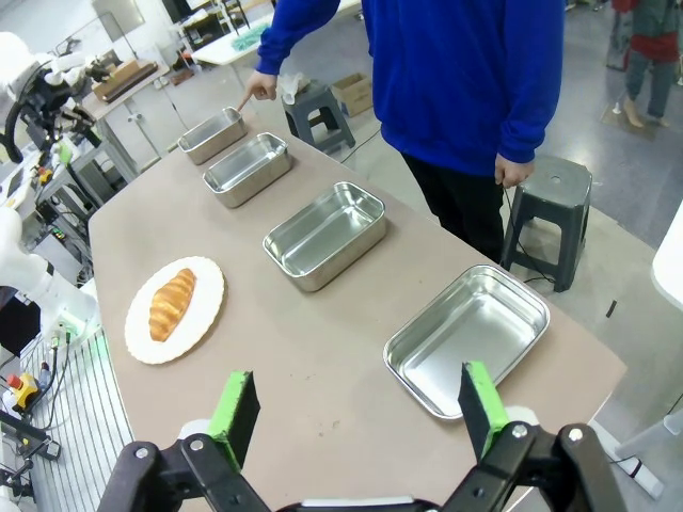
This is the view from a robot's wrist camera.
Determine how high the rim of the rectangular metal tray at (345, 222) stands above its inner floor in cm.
5.1 cm.
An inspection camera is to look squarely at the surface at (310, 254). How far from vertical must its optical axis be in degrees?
3°.
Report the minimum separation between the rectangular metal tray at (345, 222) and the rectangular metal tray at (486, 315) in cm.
15.4 cm.
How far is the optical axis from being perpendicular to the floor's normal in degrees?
47°.
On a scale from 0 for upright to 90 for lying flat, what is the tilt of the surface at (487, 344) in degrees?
89°.
